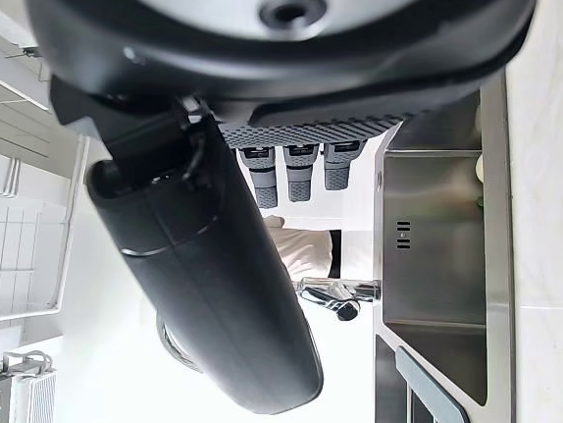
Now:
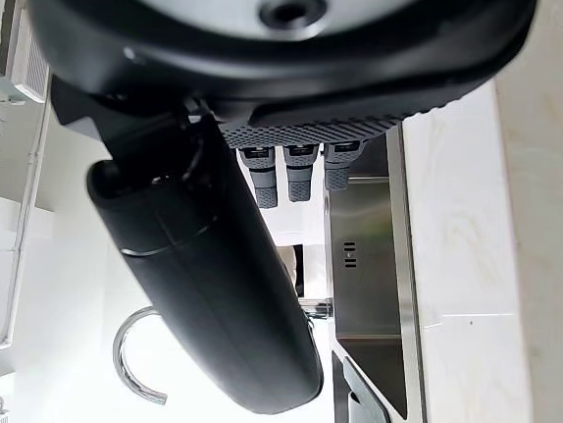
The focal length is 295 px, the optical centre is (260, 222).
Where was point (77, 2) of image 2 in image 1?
on the gripper
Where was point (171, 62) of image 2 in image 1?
on the gripper
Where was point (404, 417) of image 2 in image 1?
[475, 406]
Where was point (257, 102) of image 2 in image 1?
on the gripper
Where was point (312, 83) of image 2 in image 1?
on the gripper
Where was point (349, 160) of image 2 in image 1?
on the gripper
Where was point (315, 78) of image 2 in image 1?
on the gripper
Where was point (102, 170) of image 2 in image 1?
on the gripper
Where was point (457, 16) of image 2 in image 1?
on the gripper
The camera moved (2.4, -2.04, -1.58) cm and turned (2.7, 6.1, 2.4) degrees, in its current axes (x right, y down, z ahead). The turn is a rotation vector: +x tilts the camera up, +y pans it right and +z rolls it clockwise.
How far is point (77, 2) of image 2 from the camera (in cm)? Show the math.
Same point in image 1: it moves with the camera, so can't triangulate
Depth ≈ 4.0 cm
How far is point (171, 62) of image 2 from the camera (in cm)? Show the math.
Same point in image 1: it moves with the camera, so can't triangulate
Depth ≈ 4.7 cm
